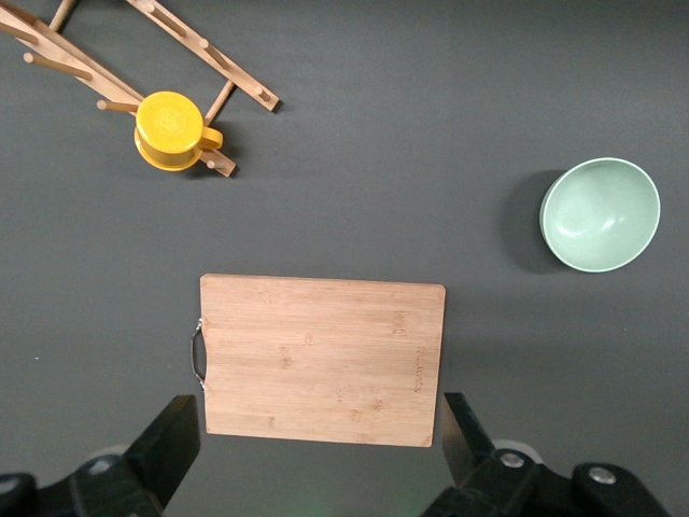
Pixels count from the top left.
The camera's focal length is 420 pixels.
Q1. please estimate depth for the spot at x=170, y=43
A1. 52.3 centimeters

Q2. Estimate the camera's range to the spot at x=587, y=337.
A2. 56.7 centimeters

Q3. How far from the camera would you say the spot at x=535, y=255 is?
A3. 55.1 centimeters

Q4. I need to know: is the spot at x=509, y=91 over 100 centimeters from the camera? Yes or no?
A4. no

